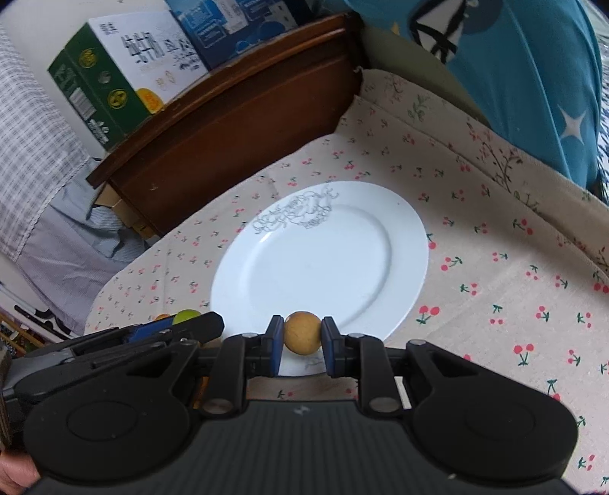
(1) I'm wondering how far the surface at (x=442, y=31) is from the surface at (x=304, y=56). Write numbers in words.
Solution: Twenty-three centimetres
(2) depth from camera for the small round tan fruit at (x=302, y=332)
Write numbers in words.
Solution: Fourteen centimetres
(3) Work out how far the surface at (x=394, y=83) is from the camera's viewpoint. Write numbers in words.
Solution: Twenty-seven centimetres
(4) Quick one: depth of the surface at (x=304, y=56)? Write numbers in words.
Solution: Thirty-two centimetres
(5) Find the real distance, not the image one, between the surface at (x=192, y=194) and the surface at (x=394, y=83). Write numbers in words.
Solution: Thirty-six centimetres
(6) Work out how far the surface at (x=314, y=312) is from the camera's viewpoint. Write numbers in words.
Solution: Twenty-three centimetres
